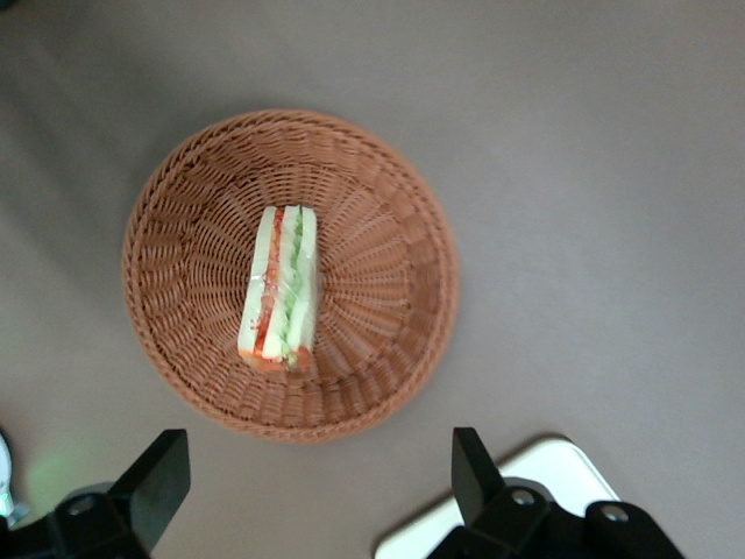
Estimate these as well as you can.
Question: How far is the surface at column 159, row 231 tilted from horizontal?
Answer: roughly 63 deg

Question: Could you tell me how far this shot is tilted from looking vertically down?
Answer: roughly 12 deg

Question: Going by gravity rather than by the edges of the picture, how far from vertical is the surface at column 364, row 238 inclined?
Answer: roughly 85 deg

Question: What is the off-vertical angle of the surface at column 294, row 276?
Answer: roughly 40 deg

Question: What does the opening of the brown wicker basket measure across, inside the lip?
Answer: roughly 273 millimeters

